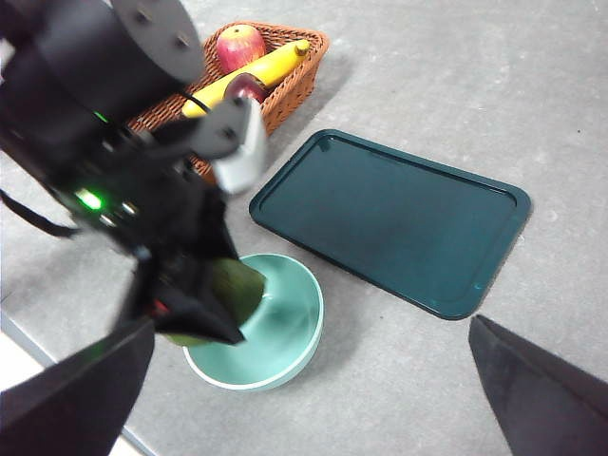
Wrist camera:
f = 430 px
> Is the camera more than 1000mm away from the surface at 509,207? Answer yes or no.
No
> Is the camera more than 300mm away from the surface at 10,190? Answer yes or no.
Yes
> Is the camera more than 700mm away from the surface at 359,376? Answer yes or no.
No
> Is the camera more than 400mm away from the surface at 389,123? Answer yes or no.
Yes
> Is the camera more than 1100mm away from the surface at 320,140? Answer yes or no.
No
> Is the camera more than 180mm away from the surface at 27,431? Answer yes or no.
No
